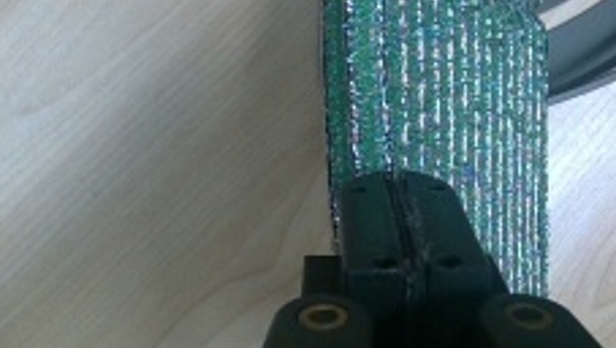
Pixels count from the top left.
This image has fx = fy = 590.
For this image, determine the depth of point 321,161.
24.0 cm
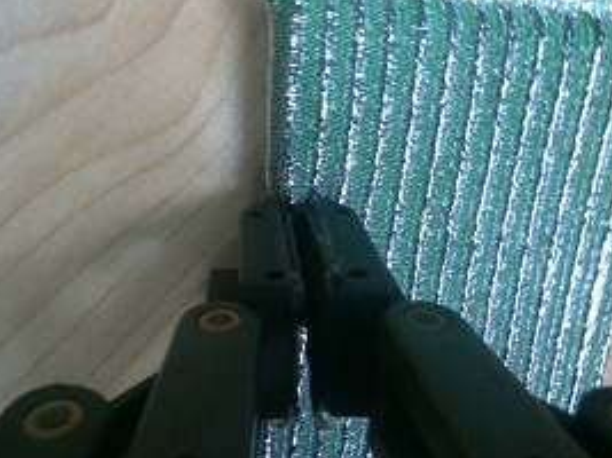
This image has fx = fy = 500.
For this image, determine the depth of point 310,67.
9.3 cm
